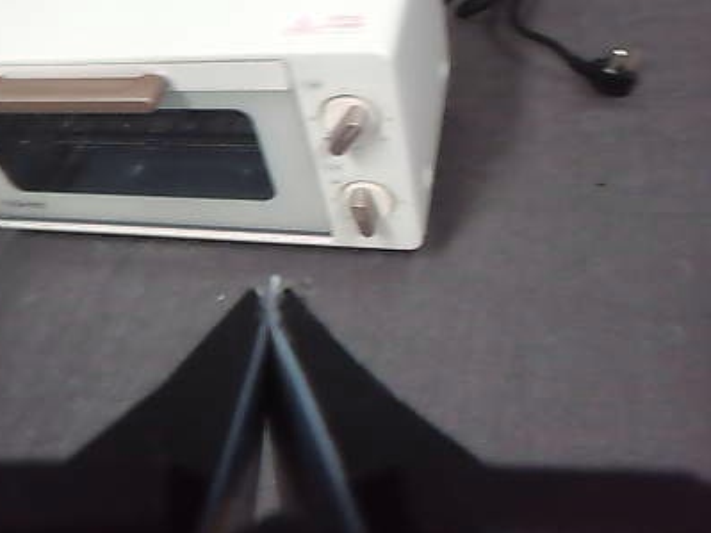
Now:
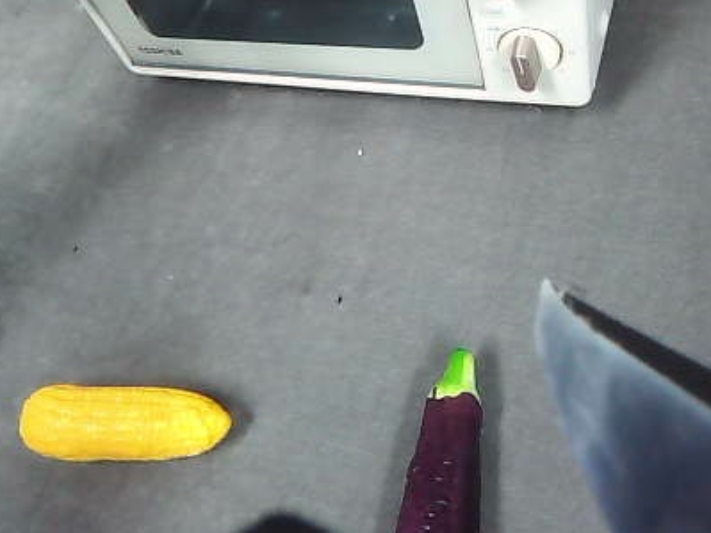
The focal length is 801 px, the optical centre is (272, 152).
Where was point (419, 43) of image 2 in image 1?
[271, 195]
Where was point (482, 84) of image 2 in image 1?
[328, 231]
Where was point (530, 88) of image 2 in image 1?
[369, 233]
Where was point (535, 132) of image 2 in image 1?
[377, 274]
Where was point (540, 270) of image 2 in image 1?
hidden
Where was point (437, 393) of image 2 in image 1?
hidden
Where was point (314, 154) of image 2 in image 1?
[176, 301]
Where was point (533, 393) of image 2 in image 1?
hidden
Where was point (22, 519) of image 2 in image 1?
out of view
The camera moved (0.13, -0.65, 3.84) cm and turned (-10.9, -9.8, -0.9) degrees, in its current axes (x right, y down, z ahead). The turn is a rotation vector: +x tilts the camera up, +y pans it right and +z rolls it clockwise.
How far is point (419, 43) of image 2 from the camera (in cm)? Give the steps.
Match in image 1: (271, 195)
Lens distortion: small
With the camera's turn undone = (271, 195) rotated by (10.9, 9.8, 0.9) degrees = (411, 42)
Parallax in x = 411 - 419 = -8 px, too small to triangulate
Estimated depth ~ 51.2 cm
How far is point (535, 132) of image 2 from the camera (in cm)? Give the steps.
Match in image 1: (377, 274)
Lens distortion: small
With the camera's turn undone = (377, 274) rotated by (10.9, 9.8, 0.9) degrees = (519, 125)
Parallax in x = 519 - 535 = -16 px
Pixels from centre = 519 - 272 = 247 px
Depth = (focal length * move right - pixels from centre * move ahead) / parallax = (801 * 0.13 - 247 * 3.84) / (-16) = (104.13 - 948.48) / (-16) = -844.35 / (-16) = 52.8 cm
